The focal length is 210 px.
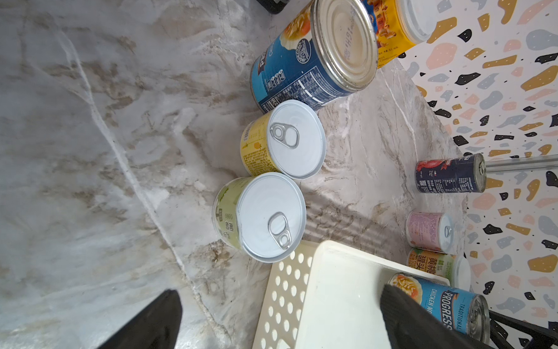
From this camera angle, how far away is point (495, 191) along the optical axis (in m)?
0.700

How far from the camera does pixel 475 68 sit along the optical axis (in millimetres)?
467

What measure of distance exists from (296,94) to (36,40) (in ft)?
0.655

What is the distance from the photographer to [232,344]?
0.218 meters

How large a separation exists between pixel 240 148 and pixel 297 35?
0.116 metres

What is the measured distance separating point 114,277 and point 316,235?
22.6cm

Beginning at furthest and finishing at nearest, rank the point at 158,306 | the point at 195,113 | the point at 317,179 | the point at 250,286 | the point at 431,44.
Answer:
1. the point at 431,44
2. the point at 317,179
3. the point at 250,286
4. the point at 195,113
5. the point at 158,306

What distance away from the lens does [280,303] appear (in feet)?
0.705

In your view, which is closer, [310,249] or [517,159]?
[310,249]

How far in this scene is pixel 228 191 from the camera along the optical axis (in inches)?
7.95

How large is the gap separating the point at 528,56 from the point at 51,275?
76.6 cm

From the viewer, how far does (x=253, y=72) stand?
0.237 m

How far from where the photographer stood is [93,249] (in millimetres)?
163

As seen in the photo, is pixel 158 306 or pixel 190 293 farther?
pixel 190 293

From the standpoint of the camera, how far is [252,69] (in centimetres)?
24.6

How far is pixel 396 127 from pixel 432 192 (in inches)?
6.41

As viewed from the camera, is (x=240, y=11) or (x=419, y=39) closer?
(x=419, y=39)

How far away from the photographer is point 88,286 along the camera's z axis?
0.160m

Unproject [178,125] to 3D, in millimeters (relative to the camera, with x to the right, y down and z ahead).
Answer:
(-96, -44, 204)

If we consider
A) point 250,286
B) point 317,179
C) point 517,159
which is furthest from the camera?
point 517,159

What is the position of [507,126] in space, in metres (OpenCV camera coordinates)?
(0.628, -0.123, 0.575)

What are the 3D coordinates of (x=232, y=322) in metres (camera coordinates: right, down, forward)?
(-0.049, 0.147, 0.220)

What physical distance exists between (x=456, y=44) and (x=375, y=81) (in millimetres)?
201
